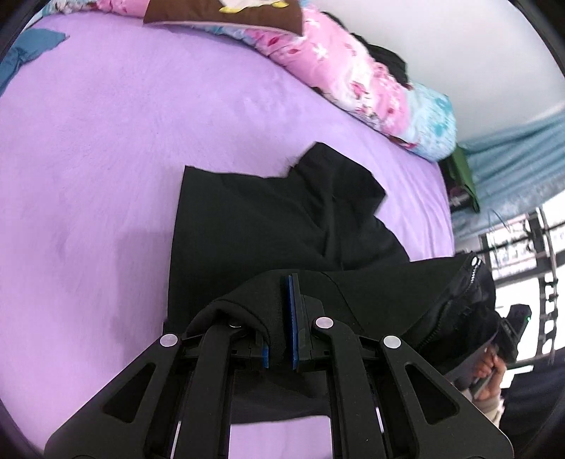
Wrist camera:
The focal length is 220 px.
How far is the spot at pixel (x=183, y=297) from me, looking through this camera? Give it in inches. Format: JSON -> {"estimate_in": 9.8}
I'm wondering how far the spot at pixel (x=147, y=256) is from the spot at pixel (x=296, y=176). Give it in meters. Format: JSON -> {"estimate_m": 0.287}
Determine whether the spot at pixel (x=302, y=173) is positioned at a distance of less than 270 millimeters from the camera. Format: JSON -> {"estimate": false}
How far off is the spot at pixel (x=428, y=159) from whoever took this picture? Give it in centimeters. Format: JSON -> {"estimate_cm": 83.6}
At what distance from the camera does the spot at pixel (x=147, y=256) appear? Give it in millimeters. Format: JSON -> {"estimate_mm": 263}
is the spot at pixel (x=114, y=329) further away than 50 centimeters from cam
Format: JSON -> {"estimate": false}
